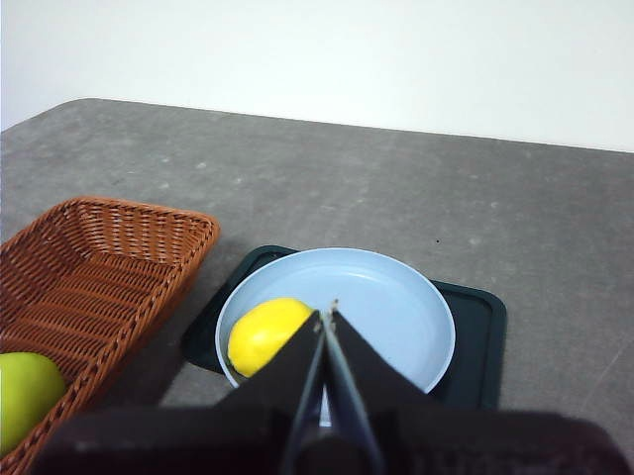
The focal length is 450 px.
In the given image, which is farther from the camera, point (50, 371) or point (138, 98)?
point (138, 98)

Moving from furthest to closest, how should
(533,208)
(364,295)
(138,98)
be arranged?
(138,98), (533,208), (364,295)

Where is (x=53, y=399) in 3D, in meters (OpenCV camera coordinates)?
(-0.187, 0.113, 0.309)

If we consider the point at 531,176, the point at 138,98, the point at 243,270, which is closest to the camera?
the point at 243,270

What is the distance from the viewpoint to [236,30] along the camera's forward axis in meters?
0.756

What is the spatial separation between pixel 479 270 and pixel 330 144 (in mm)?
349

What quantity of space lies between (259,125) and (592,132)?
0.530 meters

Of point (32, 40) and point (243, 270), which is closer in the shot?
point (243, 270)

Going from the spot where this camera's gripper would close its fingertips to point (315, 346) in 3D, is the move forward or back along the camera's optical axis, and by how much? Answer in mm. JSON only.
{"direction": "back", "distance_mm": 19}

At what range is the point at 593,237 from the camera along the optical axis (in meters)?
0.500

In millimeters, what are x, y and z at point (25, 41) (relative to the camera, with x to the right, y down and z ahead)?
(-620, -405, 922)

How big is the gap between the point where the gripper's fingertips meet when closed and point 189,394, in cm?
28.1

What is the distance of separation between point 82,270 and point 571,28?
2.202 ft

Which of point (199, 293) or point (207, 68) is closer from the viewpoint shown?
point (199, 293)

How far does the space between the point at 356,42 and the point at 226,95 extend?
0.272 meters

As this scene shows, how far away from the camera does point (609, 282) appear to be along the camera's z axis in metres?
0.443

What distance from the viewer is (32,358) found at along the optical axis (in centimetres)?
31.3

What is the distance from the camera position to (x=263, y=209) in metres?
0.578

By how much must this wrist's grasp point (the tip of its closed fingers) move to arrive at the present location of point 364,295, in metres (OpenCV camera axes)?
(0.037, 0.028, 0.307)

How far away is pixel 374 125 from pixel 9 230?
0.554m

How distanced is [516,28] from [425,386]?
52.2cm

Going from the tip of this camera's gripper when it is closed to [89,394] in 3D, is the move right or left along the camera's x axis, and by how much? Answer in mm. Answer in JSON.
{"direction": "left", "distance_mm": 157}

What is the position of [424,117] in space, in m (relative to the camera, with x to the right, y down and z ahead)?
(0.162, -0.194, 0.730)

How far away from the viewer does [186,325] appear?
1.382 feet

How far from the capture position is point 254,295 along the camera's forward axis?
42.0cm

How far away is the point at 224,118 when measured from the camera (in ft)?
2.725

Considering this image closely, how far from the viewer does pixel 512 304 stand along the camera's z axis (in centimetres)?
42.7
